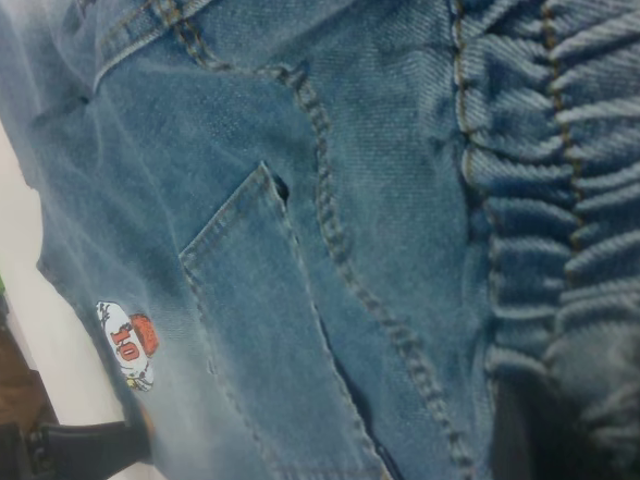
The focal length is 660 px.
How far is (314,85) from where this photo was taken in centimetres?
17.6

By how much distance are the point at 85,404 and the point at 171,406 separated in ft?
1.097

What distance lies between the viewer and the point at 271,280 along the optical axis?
0.242 m

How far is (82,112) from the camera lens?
1.000 ft

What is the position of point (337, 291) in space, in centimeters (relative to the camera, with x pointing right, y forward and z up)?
(0.6, 20.4, -1.6)

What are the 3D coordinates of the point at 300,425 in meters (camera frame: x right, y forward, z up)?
(-0.007, 0.258, -0.072)

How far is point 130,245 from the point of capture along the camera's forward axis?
0.322 metres

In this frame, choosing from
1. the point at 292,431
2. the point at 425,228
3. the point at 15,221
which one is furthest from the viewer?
the point at 15,221

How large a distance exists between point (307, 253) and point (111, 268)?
0.177 m

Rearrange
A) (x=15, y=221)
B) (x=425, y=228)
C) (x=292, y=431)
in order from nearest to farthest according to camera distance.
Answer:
(x=425, y=228) < (x=292, y=431) < (x=15, y=221)

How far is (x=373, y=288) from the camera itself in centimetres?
18.8

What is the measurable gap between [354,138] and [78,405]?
0.620 m

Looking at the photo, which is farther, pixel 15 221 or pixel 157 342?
pixel 15 221

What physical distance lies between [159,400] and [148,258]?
11.1cm

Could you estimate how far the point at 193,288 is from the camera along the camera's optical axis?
0.987 feet

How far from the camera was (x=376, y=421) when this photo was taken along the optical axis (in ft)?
0.691

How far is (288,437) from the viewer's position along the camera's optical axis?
0.889 feet

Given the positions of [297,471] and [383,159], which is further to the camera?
[297,471]

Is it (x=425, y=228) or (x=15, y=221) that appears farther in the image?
(x=15, y=221)

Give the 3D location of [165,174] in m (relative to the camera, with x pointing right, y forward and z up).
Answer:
(-0.060, 0.259, 0.026)

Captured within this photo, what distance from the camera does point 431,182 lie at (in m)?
0.157

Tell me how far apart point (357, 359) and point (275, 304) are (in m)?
0.047

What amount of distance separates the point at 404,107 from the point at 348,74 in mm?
19
